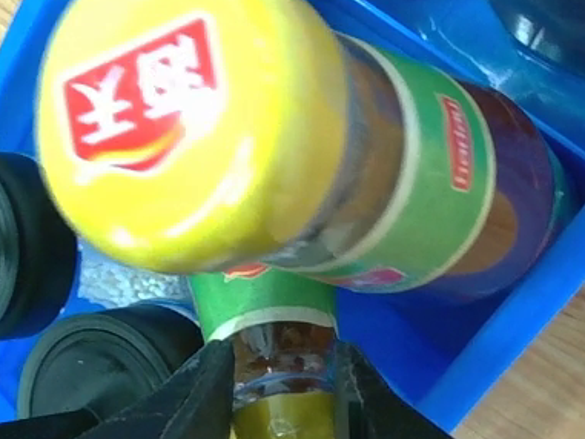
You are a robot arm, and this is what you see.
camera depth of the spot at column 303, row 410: 13.5 centimeters
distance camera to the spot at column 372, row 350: 24.4 centimeters
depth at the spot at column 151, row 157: 7.0 centimeters
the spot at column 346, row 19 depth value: 24.5 centimeters
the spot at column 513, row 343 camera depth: 15.7 centimeters
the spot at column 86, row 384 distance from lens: 17.8 centimeters
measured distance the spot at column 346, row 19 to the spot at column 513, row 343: 13.9 centimeters
